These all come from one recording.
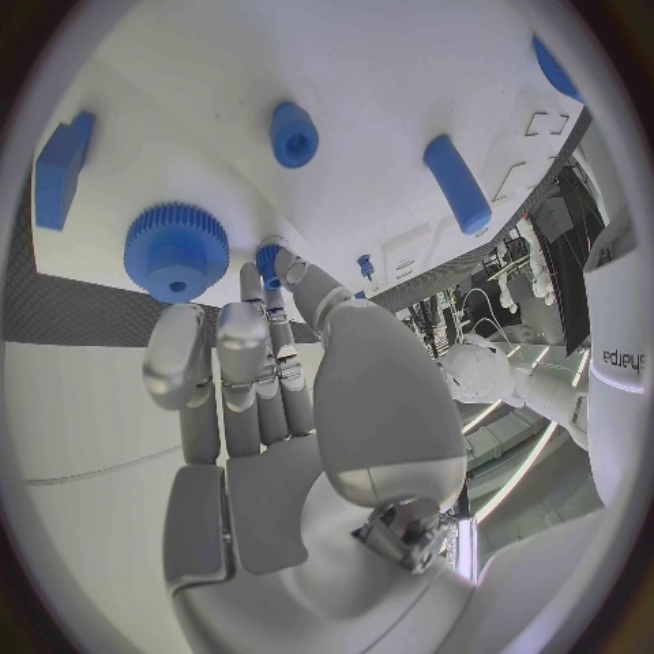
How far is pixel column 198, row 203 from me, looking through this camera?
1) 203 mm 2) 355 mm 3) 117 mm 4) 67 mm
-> 4)
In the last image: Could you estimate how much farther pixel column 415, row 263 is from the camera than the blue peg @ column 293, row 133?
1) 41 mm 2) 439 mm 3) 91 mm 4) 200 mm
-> 4)
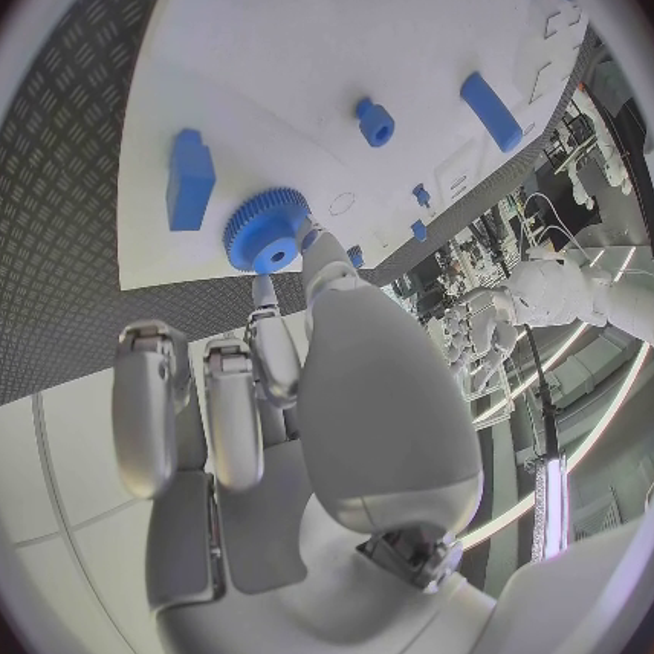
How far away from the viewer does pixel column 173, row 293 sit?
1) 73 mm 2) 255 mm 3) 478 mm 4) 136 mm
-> 4)
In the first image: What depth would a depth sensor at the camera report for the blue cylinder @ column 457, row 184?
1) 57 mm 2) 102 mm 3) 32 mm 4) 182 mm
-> 1)
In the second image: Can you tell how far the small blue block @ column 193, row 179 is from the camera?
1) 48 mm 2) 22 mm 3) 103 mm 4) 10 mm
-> 1)
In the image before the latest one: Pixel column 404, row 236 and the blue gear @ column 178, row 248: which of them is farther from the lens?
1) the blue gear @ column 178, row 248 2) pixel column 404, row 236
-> 2)
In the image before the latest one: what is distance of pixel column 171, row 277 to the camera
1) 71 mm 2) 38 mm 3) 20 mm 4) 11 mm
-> 1)
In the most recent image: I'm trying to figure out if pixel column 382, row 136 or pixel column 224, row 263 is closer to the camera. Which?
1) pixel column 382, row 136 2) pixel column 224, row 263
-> 1)
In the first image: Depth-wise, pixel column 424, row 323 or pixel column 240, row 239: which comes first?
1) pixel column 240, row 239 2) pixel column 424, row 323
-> 1)
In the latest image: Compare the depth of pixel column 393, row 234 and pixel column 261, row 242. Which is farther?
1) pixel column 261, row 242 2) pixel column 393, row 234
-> 2)
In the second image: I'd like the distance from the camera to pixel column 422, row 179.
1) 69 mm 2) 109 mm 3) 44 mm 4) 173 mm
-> 4)
